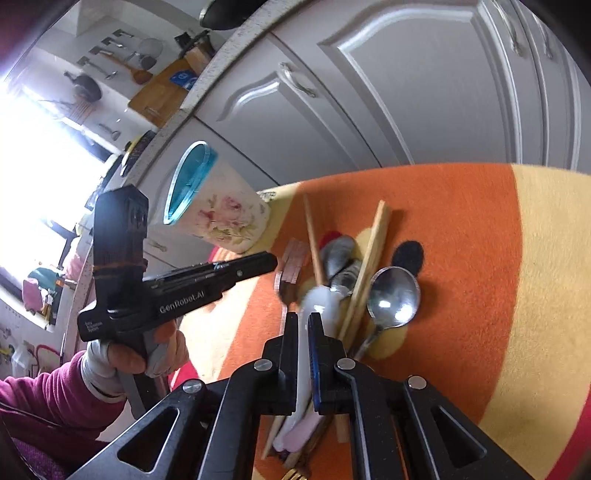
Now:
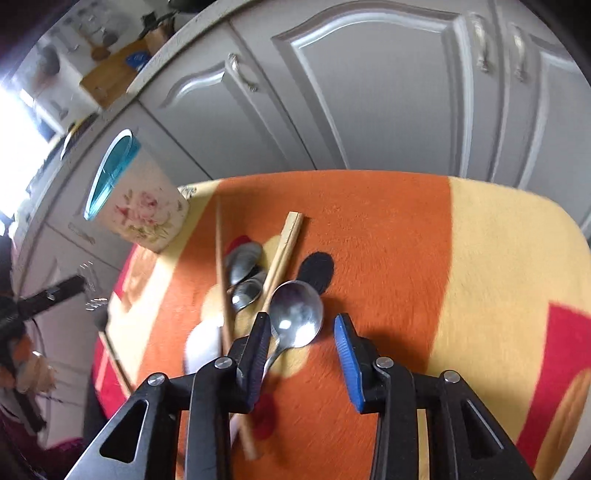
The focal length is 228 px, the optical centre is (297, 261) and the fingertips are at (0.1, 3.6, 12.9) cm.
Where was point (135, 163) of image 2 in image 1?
[214, 168]
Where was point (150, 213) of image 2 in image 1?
[234, 215]
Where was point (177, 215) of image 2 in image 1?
[260, 217]
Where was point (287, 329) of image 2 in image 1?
[385, 312]
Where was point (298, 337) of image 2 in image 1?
[396, 319]
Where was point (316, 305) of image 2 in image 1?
[413, 288]
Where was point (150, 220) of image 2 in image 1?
[235, 223]
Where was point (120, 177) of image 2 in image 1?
[202, 182]
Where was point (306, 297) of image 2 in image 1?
[403, 282]
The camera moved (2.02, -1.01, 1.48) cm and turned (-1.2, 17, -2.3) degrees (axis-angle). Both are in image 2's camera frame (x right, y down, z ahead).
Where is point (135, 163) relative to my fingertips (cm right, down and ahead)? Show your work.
Same point in image 1: (214, 168)
Lens distortion: too large to triangulate
Depth by eye ≈ 18.6 cm
Right of the camera ≈ -17.9 cm
Down from the camera ≈ -10.9 cm
Offset = (right, down, depth) − fingertips = (-17.9, -10.9, 18.6) − (0.1, 3.6, 12.9) = (-18.0, -14.5, 5.7) cm
Between the fingers? no
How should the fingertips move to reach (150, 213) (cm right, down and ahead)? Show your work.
Same point in image 1: (234, 215)
Lens distortion: too large to triangulate
Depth by eye ≈ 22.4 cm
Right of the camera ≈ -17.4 cm
Down from the camera ≈ -5.7 cm
Offset = (right, down, depth) − fingertips = (-17.4, -5.7, 22.4) − (0.1, 3.6, 12.9) = (-17.5, -9.3, 9.5) cm
Between the fingers? no
